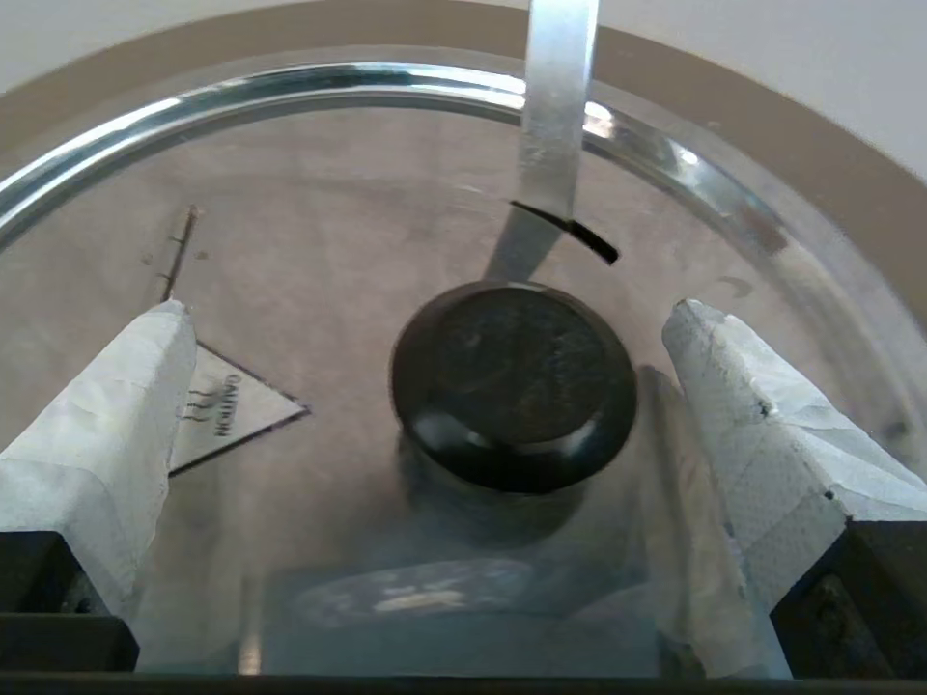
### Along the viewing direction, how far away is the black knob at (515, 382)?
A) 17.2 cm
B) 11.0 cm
B

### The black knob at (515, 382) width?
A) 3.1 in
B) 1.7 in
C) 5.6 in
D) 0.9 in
B

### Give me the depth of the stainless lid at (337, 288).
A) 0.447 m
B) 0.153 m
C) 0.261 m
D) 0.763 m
B

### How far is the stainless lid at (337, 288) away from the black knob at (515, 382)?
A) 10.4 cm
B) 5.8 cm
B

